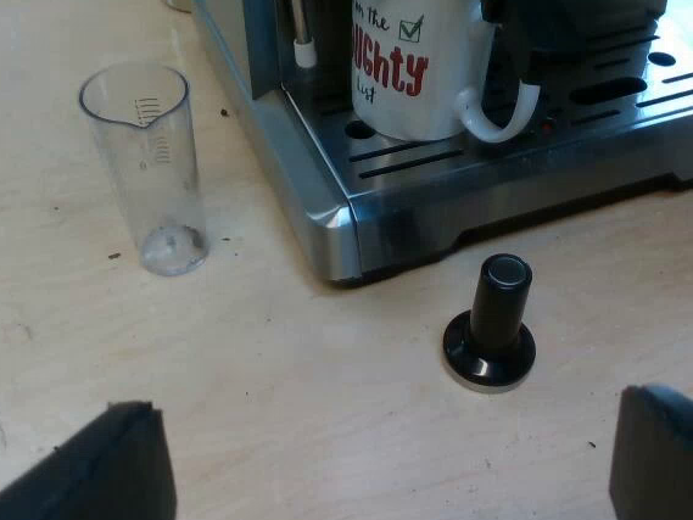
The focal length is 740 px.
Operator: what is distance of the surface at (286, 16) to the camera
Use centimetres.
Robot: It's 43.8 cm away.
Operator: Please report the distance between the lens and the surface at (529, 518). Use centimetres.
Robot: Around 33.7 cm.
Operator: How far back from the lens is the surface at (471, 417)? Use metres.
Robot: About 0.373 m from the camera.
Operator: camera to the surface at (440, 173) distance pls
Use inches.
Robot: Looks like 16.4 in.
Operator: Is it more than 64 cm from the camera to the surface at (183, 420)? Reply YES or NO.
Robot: NO
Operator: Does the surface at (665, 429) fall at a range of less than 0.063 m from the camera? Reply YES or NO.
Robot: NO
